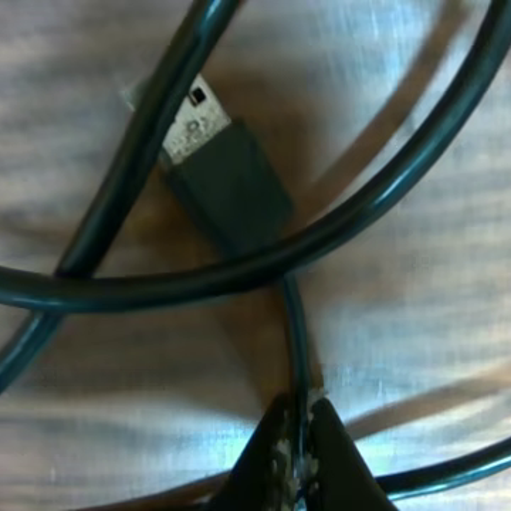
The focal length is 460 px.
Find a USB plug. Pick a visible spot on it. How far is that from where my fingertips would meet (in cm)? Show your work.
Where the fingertips would meet: pixel (302, 419), depth ≈ 9.5 cm
USB plug: pixel (216, 149), depth ≈ 7.5 cm
Forward = object depth - fingertip depth = 7.5 - 9.5 = -2.0 cm
Right of the fingertips ≈ -1.4 cm
Down from the fingertips ≈ -5.1 cm
Straight-line distance = √(forward² + right² + down²) = √((-2.0)² + (-1.4)² + (-5.1)²) = 5.7 cm
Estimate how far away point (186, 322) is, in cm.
8.7
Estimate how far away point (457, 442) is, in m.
0.101
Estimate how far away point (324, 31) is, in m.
0.074
